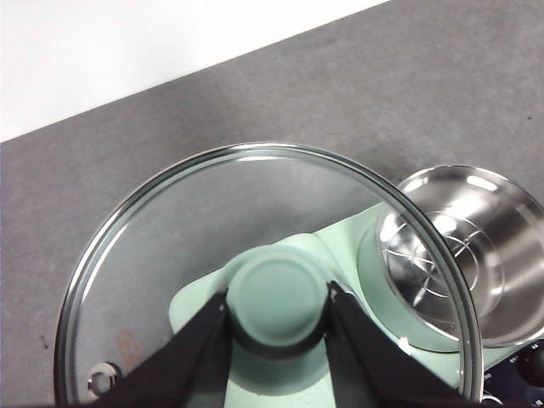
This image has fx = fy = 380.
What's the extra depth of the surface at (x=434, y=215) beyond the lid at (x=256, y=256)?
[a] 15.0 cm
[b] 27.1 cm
b

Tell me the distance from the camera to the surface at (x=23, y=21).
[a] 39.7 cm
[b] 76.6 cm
a

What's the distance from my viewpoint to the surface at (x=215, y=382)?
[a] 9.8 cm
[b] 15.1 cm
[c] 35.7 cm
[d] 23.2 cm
a

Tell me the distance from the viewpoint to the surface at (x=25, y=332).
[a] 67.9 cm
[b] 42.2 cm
b

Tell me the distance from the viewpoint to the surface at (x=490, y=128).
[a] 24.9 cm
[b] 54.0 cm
b

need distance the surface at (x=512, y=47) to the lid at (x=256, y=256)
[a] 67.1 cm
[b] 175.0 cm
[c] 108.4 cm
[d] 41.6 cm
a

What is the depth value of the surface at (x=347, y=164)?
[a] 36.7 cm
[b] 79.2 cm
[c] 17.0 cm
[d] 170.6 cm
c

